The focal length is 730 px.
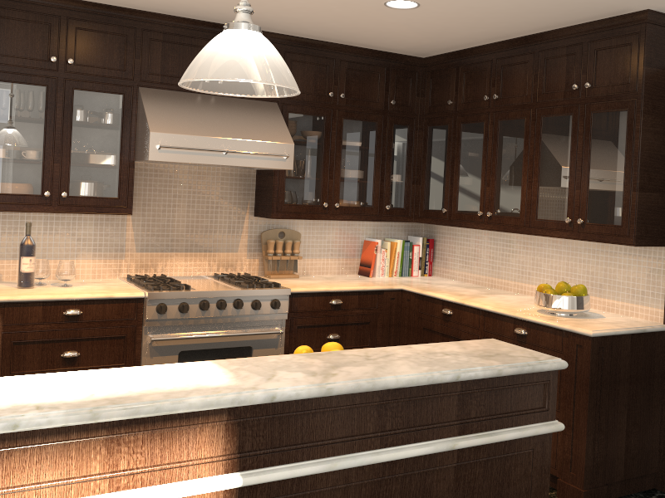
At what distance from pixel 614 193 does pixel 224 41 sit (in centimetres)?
283

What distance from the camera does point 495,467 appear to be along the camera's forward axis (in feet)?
6.91

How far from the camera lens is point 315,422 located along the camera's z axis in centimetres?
180

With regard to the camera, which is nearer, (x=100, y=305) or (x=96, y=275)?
(x=100, y=305)

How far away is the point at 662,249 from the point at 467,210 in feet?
4.50

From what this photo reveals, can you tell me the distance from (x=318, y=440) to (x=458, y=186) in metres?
3.56

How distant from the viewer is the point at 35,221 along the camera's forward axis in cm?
454

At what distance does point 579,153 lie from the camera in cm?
417

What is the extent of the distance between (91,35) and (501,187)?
272cm

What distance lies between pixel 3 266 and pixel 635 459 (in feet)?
12.4

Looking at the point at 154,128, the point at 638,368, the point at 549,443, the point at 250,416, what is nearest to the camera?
the point at 250,416

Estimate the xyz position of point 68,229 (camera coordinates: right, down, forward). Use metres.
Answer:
(-1.65, -0.13, 4.64)

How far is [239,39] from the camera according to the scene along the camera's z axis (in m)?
1.81

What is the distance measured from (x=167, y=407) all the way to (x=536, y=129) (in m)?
3.47

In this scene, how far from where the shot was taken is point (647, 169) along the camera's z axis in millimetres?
3856

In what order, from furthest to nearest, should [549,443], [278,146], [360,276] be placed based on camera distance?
1. [360,276]
2. [278,146]
3. [549,443]

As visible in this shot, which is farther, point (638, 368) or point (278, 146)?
point (278, 146)

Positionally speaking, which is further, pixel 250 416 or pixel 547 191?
pixel 547 191

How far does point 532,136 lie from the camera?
14.8 feet

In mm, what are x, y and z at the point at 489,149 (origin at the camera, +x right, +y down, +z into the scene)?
(1048, -664, 4848)

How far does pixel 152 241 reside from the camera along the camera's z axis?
193 inches

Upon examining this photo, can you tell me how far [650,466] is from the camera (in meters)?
4.05

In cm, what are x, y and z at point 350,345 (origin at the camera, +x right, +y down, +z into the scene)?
(12, 65, 504)
